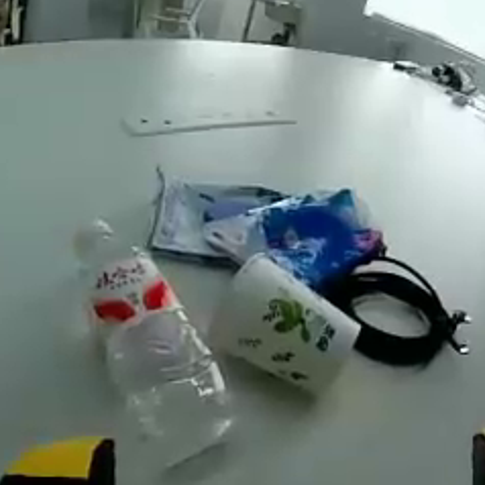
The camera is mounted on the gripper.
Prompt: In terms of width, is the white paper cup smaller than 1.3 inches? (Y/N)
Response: N

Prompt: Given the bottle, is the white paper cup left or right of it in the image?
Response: right

